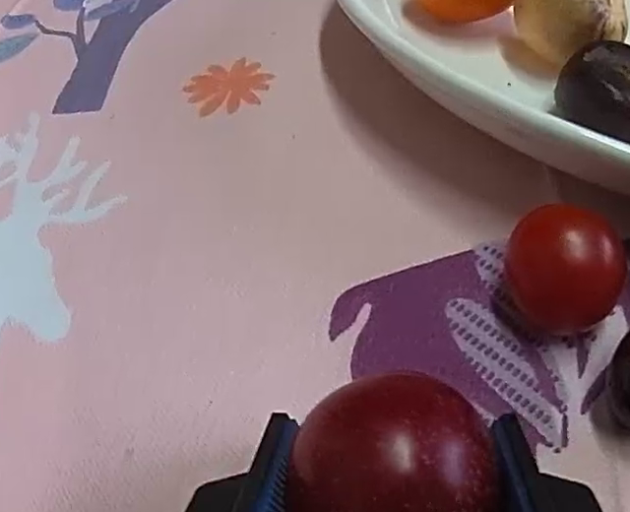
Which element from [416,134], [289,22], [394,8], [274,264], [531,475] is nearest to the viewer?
[531,475]

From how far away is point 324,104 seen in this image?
0.203 metres

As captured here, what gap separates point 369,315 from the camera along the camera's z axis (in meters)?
0.148

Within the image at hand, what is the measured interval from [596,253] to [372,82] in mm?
112

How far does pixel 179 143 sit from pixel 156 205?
1.12 inches

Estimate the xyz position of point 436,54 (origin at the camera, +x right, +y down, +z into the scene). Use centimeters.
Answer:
(4.1, -7.1, 20.0)

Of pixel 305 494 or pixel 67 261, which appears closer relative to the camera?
pixel 305 494

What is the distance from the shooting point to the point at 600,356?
0.133 meters

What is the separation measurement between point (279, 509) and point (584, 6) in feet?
0.552

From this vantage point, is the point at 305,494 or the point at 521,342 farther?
the point at 521,342

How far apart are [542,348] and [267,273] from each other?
0.073 metres

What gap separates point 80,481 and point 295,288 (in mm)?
72

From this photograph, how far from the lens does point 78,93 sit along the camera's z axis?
0.227 metres

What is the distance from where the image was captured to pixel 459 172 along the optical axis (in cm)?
17.7

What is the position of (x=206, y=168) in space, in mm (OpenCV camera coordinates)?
(-35, -27, 188)

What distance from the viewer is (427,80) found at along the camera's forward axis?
0.502 ft

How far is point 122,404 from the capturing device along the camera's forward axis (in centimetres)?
13.8

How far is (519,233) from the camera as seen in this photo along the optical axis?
13.4 cm

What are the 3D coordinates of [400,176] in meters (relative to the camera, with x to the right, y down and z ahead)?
(0.025, -0.024, 0.178)

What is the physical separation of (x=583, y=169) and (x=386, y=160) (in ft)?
0.202

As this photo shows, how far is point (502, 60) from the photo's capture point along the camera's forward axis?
20.0 centimetres

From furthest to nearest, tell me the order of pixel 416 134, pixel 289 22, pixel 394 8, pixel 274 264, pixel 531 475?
pixel 289 22, pixel 394 8, pixel 416 134, pixel 274 264, pixel 531 475
